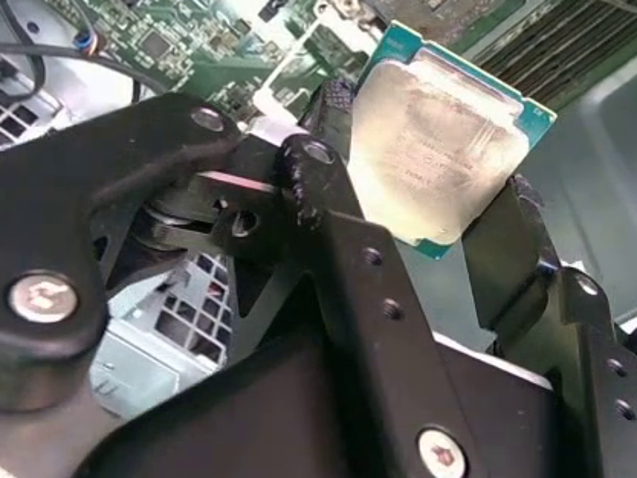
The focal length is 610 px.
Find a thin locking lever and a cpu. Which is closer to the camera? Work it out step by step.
Thin locking lever: pixel (613, 0), depth ≈ 27.9 cm
Cpu: pixel (445, 147), depth ≈ 14.3 cm
Comparison: 14.3 < 27.9
Answer: cpu
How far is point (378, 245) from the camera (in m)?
0.091
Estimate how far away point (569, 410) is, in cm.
8.6
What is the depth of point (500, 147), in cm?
14.2
